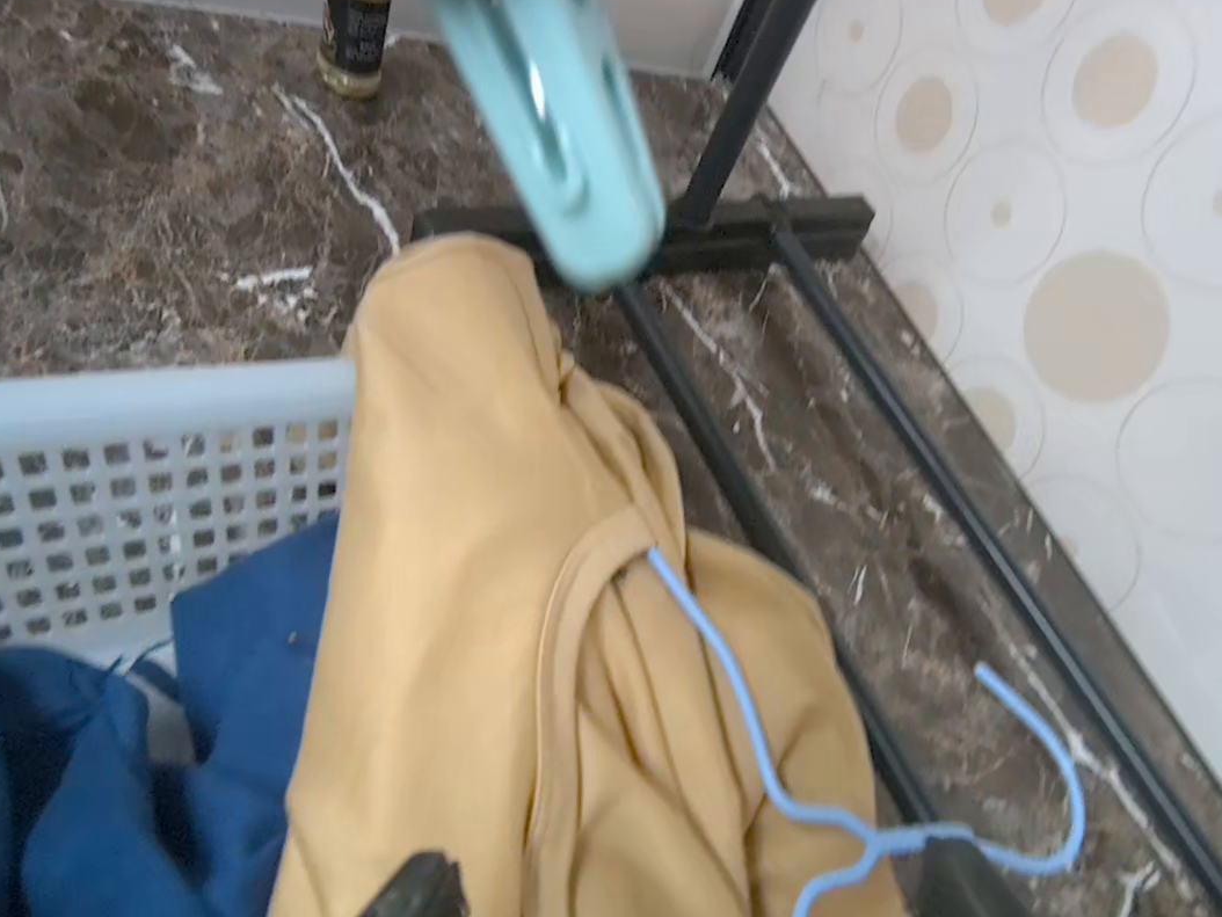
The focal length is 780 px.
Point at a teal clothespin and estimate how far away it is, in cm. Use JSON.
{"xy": [519, 6], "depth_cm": 8.2}
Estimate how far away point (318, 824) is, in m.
0.162
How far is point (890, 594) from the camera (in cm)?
47.6
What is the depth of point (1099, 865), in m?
0.429
